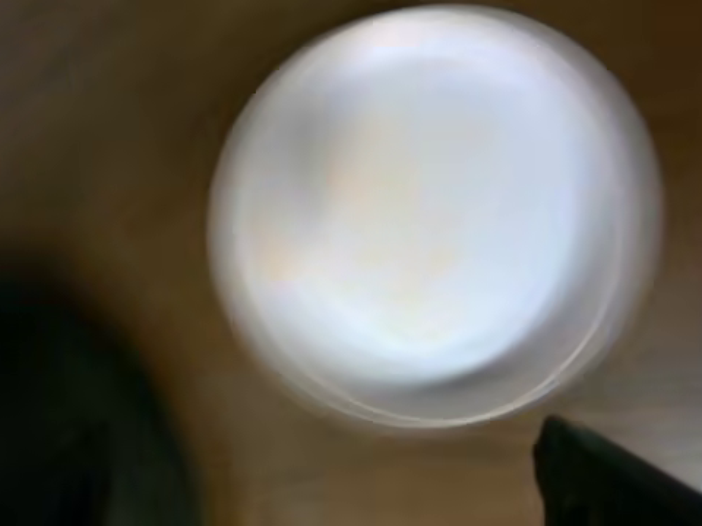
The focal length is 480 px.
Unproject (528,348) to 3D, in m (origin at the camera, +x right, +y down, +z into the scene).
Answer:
(0.083, 0.040, 0.228)

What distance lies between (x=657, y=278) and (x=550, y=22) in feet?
0.404

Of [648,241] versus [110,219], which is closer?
[648,241]

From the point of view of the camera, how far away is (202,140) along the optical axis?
0.275 metres

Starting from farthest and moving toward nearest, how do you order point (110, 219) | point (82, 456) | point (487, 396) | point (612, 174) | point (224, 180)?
1. point (110, 219)
2. point (224, 180)
3. point (487, 396)
4. point (612, 174)
5. point (82, 456)

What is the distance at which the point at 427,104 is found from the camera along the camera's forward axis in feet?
0.758

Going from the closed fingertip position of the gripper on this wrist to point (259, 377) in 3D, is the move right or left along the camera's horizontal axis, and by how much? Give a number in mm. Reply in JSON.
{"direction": "left", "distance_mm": 47}

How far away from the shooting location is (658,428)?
21.9cm

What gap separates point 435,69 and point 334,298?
0.124 m

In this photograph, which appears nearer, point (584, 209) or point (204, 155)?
point (584, 209)

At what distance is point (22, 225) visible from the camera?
1.051ft

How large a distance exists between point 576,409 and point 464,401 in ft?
0.167

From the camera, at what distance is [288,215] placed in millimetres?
253

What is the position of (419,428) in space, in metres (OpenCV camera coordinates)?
(0.035, 0.086, 0.249)

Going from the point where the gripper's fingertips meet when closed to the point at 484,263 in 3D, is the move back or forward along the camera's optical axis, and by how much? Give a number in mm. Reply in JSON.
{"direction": "forward", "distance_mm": 137}

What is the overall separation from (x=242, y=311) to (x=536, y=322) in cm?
15.6

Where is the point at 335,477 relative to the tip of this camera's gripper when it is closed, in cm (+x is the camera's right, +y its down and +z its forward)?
(-0.3, 8.5, 17.0)

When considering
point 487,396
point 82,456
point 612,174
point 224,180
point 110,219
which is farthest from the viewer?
point 110,219

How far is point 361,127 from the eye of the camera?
241mm

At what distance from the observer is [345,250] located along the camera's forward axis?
0.819 feet

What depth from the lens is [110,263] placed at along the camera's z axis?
0.300m

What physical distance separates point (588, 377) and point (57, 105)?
1.162 ft

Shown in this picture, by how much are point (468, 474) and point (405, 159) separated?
0.531 ft

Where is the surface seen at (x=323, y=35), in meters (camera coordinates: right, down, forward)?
(-0.015, -0.120, 0.249)

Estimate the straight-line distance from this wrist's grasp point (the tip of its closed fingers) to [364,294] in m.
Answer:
0.156

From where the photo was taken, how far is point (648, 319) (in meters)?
0.216

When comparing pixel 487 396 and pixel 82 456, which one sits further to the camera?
pixel 487 396
